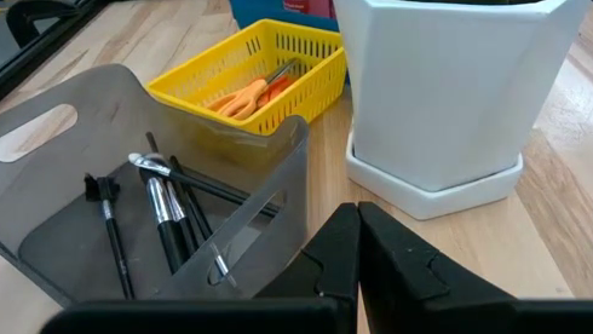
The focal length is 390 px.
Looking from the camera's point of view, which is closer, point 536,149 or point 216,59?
point 536,149

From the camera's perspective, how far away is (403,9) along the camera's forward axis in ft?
0.56

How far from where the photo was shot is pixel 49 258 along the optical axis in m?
0.27

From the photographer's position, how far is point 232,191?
0.29 metres

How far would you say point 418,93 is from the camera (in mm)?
201

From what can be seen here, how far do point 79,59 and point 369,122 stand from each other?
0.44m

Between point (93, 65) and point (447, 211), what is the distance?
1.502 ft

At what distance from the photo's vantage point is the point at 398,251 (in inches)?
2.90

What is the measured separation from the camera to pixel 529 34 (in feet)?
0.53

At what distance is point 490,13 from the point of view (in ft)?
0.53

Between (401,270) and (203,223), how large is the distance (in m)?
0.22

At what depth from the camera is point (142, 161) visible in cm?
30.2

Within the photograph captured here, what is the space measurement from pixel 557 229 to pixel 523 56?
0.13 metres

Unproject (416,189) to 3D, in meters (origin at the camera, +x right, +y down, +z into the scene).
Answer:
(0.076, 0.014, 0.243)

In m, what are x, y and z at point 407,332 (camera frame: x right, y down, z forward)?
(0.018, 0.027, 0.064)

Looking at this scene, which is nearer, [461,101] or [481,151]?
[461,101]

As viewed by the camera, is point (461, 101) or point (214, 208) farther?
point (214, 208)
